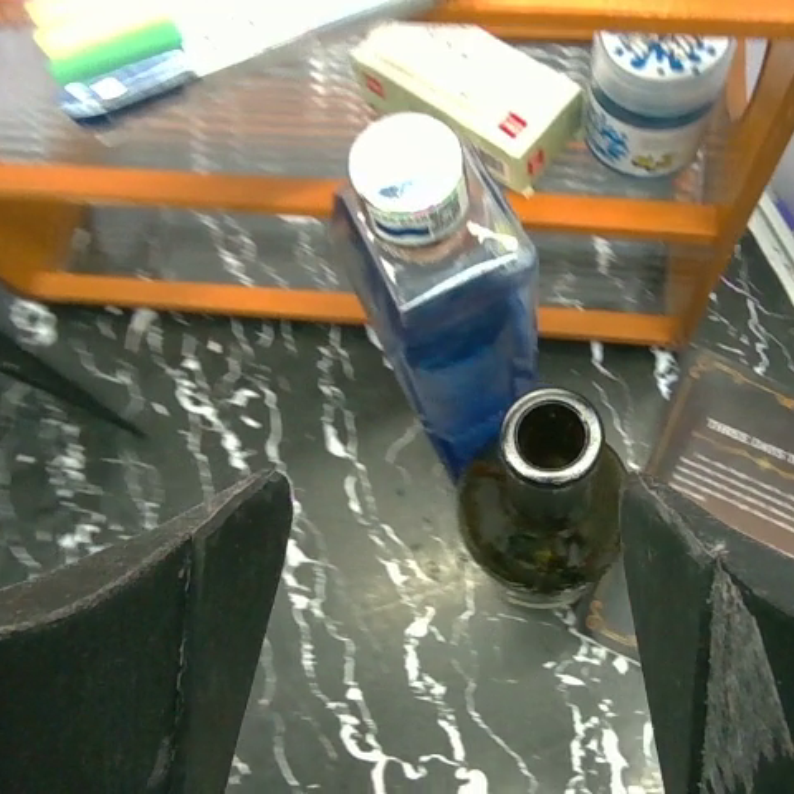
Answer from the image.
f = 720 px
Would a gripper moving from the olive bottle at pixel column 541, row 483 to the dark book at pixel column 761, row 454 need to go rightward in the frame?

yes

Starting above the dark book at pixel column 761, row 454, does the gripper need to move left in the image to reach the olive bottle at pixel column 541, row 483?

yes

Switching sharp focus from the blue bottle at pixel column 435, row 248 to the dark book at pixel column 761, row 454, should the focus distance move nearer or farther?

farther

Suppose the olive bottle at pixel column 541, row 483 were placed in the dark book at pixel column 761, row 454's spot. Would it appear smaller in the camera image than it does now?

yes

